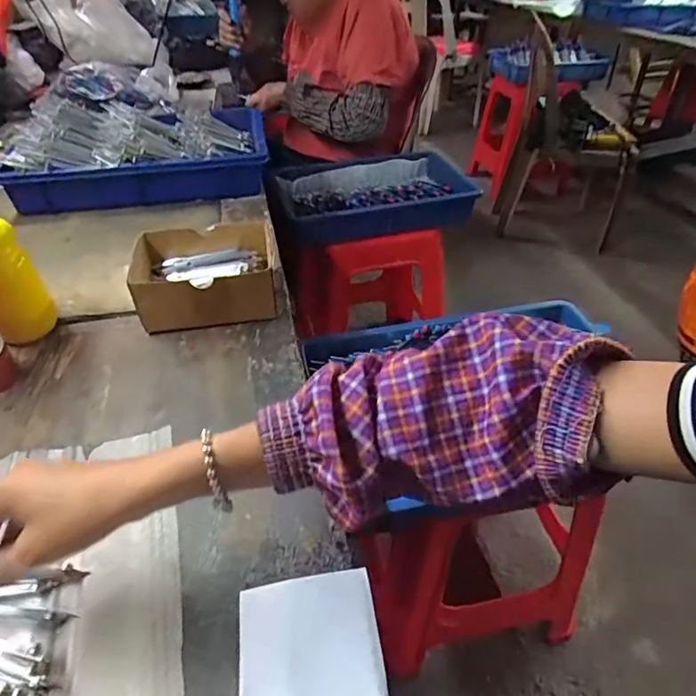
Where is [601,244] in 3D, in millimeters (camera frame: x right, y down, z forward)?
(1083, -443, 2184)

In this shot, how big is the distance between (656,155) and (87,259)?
2.280 meters

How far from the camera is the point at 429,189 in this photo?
3.849 ft

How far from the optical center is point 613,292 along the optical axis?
1.567m

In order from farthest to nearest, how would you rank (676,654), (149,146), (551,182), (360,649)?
(551,182) → (676,654) → (149,146) → (360,649)

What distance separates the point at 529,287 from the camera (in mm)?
1649

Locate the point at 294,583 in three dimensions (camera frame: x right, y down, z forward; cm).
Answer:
(-3.9, 17.2, 37.4)

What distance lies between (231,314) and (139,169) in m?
0.341

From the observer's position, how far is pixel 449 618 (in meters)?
0.791

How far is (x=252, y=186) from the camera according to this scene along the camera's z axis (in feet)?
2.743

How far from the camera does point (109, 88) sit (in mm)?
1191

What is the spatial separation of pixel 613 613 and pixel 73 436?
97.0 cm

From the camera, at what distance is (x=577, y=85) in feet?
6.060

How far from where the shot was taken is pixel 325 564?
0.389 meters

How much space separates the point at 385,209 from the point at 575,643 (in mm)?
894

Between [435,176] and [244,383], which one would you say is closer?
[244,383]

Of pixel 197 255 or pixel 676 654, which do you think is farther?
pixel 676 654

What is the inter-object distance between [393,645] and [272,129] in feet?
3.779

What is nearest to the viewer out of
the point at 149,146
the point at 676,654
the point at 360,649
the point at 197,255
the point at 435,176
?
the point at 360,649

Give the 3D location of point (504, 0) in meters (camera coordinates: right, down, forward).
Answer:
(0.717, -1.596, 2.345)

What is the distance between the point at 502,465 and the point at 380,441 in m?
0.069

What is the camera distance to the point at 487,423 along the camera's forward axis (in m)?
0.286
